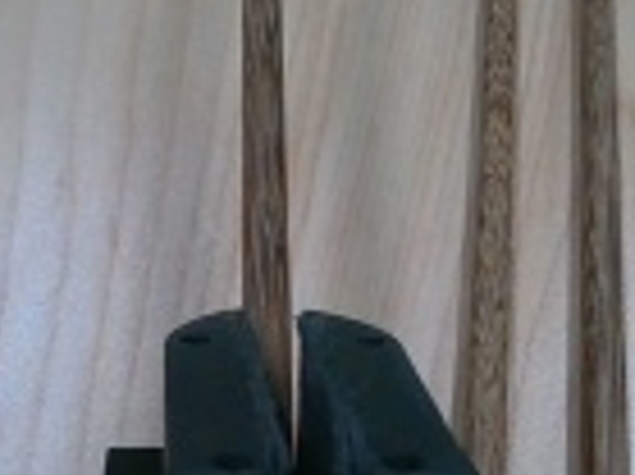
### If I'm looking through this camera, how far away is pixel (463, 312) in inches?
about 6.1 in

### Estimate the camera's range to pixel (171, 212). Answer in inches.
about 6.4 in

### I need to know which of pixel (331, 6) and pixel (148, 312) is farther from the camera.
pixel (331, 6)

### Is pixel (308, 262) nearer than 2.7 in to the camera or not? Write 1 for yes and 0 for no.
0

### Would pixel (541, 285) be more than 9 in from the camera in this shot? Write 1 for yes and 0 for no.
0

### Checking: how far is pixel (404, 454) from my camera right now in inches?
about 3.2 in

